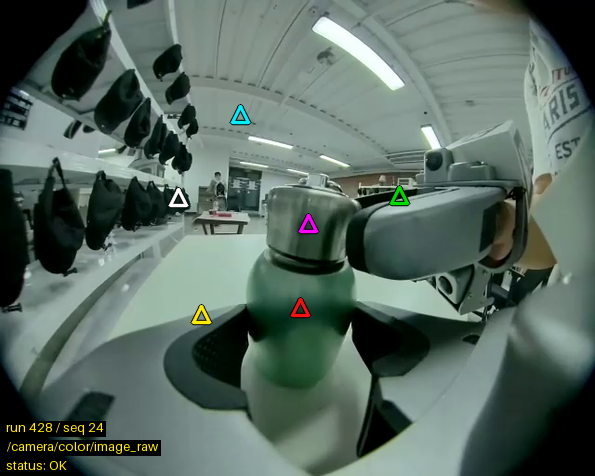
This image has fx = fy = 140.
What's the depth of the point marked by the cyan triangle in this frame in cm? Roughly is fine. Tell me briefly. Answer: 247 centimetres from the camera.
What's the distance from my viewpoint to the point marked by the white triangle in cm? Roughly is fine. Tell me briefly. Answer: About 101 centimetres.
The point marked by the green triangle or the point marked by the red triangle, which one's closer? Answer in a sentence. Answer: That would be the point marked by the red triangle.
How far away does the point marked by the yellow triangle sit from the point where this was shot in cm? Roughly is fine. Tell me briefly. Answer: Approximately 8 centimetres.
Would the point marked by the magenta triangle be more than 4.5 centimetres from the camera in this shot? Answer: Yes
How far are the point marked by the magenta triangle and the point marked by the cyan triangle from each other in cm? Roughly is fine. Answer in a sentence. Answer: I'd say 391 centimetres.
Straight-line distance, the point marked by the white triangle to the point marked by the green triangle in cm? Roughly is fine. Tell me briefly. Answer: Roughly 152 centimetres in a straight line.
